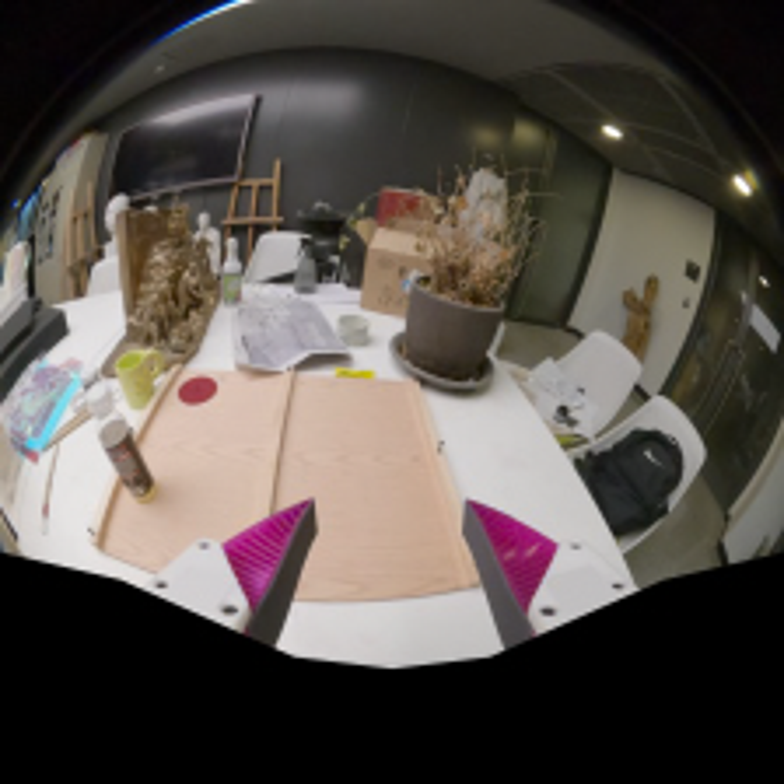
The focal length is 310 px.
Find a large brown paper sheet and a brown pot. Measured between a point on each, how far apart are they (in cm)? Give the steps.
Large brown paper sheet: at (299, 463), depth ≈ 45.5 cm
Brown pot: at (453, 330), depth ≈ 62.4 cm
Offset in the image plane ≈ 36.3 cm
Depth offset = 62.4 − 45.5 = 16.9 cm
Total distance = √(offset in the image plane² + depth offset²) = √(36.3² + 16.9²) = 40.0 cm
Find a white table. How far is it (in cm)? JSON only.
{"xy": [526, 439], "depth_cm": 60.6}
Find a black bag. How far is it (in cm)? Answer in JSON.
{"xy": [638, 477], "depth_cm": 71.6}
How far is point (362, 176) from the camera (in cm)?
202.2
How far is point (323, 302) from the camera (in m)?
1.000
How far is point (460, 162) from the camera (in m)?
2.076
